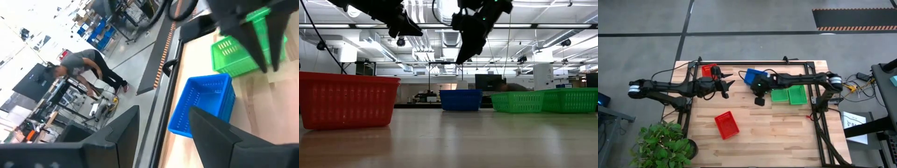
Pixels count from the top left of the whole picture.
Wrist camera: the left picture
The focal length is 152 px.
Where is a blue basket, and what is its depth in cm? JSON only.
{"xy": [205, 100], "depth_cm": 40.8}
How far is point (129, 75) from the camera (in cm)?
337.8
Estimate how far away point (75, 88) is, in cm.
330.6
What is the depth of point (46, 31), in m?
4.202
